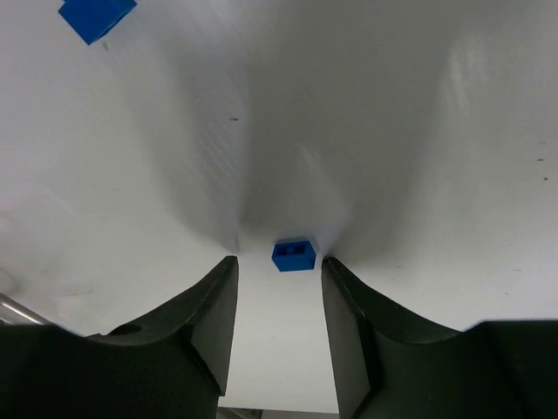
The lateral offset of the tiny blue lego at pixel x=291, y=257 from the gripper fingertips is 5 mm to the right.
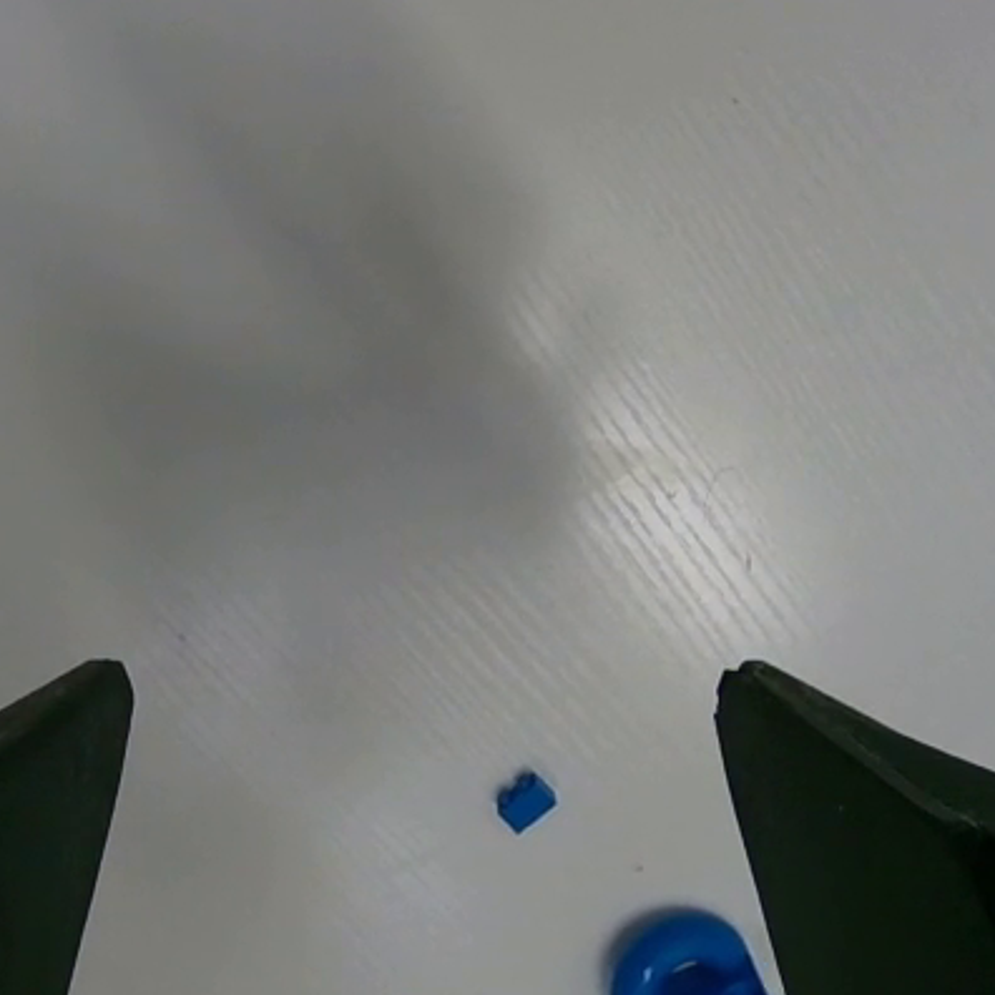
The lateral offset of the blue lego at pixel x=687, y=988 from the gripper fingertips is 80 mm to the right.
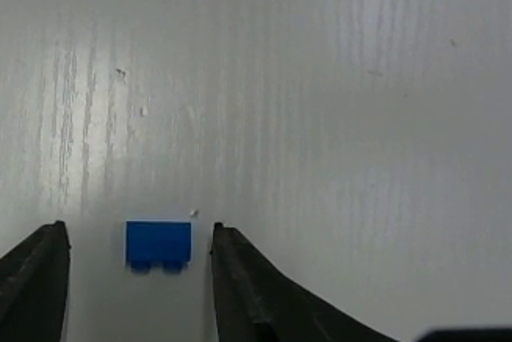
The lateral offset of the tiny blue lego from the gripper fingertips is 4 mm to the right.
